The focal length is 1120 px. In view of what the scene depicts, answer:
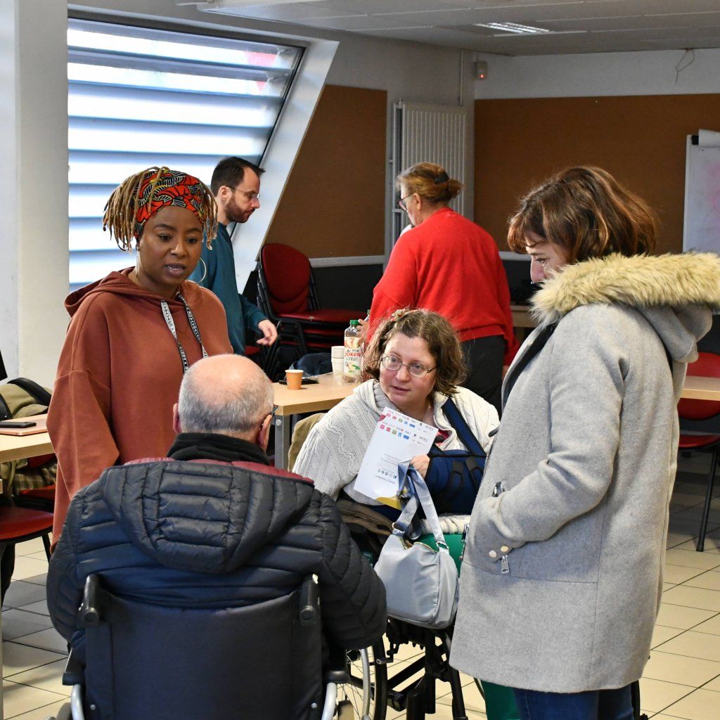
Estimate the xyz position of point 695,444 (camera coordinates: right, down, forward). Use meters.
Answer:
(1.65, 0.42, 5.50)

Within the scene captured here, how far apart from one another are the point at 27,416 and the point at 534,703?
2590 mm

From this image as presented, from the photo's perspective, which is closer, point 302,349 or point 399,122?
point 302,349

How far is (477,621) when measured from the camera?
2045 millimetres

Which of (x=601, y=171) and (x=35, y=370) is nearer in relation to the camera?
(x=601, y=171)

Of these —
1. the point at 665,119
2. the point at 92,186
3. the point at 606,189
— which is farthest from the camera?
the point at 665,119

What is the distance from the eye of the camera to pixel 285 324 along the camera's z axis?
762 cm

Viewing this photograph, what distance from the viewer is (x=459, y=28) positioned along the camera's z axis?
7.96 metres

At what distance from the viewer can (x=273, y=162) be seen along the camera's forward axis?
830 centimetres

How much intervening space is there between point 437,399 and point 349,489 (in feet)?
1.17

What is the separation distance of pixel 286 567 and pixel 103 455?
0.69 meters

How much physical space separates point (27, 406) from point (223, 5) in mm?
3590

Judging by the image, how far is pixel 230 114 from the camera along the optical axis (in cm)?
802

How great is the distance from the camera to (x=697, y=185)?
8.72 meters

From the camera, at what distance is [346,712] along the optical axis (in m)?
2.16

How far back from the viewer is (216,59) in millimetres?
7613

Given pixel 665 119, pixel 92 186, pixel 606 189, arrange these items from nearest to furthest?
pixel 606 189, pixel 92 186, pixel 665 119

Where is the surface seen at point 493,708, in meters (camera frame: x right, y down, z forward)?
(0.32, 0.82, 2.64)

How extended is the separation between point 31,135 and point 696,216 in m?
5.34

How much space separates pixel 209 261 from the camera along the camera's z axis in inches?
169

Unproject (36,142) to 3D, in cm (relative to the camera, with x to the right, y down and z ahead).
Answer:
(-159, -107, 548)

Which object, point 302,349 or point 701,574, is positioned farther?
point 302,349

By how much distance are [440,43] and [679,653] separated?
628cm
